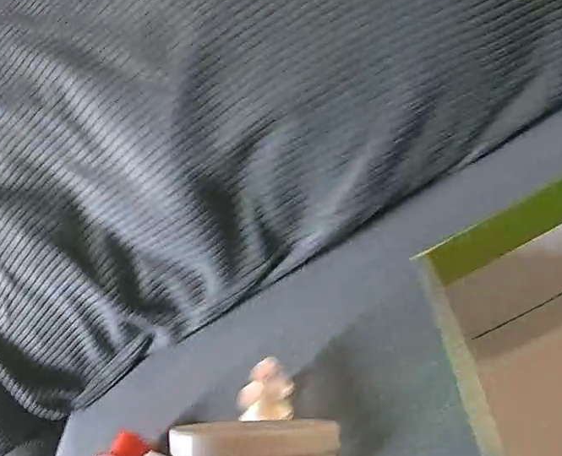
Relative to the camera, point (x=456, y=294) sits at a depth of 23 centimeters.
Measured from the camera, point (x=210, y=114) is 35 centimeters away.
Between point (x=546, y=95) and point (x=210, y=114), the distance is 24 centimeters.
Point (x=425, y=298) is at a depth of 30 centimeters.
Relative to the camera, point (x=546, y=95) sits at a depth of 34 centimeters.
